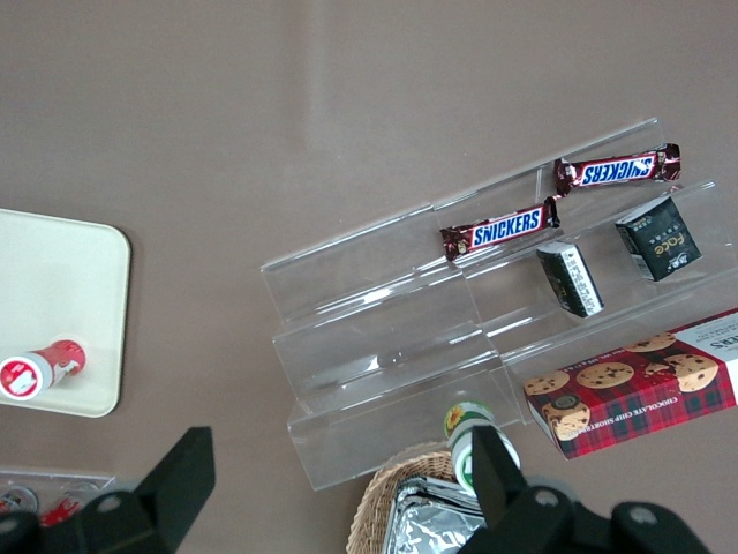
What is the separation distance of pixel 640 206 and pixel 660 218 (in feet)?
0.11

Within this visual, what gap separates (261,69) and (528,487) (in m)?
0.57

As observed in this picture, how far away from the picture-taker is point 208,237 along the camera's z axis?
1.916 ft

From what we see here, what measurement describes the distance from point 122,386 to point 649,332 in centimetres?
66.7

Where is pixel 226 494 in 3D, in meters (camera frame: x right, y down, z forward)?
(-0.204, 0.302, 0.628)

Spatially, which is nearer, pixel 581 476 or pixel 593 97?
pixel 593 97

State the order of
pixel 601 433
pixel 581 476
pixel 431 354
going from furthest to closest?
pixel 581 476, pixel 431 354, pixel 601 433

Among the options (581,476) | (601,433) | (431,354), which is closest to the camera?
(601,433)

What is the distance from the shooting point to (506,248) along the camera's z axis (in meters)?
0.56

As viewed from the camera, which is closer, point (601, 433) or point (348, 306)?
point (601, 433)

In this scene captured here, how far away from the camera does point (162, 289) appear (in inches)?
23.32

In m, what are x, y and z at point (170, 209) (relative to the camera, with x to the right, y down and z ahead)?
(-0.260, -0.081, 0.581)

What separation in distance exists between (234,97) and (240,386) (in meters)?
0.37

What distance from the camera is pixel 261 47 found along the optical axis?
55.8 centimetres

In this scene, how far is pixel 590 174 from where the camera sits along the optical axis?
53.4 cm

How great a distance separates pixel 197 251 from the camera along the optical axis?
0.59m

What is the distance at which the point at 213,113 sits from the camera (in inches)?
22.30

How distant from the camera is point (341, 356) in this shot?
0.59 meters

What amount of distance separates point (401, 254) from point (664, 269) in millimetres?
286

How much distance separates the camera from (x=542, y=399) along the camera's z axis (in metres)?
0.45

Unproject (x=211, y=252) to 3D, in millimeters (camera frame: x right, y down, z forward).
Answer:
(-210, -27, 586)

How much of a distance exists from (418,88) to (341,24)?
118mm

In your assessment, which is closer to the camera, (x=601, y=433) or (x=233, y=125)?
(x=601, y=433)
